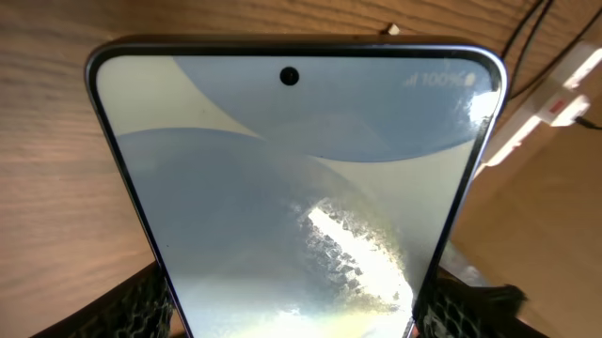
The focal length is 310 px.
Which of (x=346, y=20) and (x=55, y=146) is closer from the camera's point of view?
(x=55, y=146)

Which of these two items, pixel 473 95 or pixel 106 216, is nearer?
pixel 473 95

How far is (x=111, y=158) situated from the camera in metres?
0.168

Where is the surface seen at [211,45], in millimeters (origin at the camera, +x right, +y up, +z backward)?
(-15, 21, -51)

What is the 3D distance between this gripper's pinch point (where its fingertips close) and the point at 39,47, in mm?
132

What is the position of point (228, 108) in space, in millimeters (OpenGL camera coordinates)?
(-14, 11, -57)

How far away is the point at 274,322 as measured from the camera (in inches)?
3.79

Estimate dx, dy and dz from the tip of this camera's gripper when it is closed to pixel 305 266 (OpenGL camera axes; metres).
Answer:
(0.002, 0.008, 0.013)

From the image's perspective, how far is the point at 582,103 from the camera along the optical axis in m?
0.414

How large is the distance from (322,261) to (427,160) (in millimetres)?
38

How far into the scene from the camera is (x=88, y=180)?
0.559 feet

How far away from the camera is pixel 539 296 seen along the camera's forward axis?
0.786 m

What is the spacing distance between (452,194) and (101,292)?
28.1cm

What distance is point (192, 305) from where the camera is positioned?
0.093m

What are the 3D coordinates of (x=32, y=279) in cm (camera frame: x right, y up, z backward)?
(-17.6, -7.2, -19.8)

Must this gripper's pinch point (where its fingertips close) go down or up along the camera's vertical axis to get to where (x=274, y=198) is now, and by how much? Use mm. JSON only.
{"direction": "up", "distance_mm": 27}

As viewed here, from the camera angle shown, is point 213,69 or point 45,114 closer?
point 213,69

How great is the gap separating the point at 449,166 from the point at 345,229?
1.07 inches

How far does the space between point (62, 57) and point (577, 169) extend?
37.68 inches

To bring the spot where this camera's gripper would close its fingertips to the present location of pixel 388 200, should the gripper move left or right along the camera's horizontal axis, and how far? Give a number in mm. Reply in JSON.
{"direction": "right", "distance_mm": 21}

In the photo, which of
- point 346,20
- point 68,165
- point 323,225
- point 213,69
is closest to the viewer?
point 213,69

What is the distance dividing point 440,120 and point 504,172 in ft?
2.662

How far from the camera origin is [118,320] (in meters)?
0.064

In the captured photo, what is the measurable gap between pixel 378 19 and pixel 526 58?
0.265 metres

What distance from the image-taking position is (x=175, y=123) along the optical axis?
0.059 meters

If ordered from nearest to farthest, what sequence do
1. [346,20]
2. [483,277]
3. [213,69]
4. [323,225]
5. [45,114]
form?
[213,69]
[323,225]
[45,114]
[346,20]
[483,277]

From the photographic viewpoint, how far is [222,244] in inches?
3.06
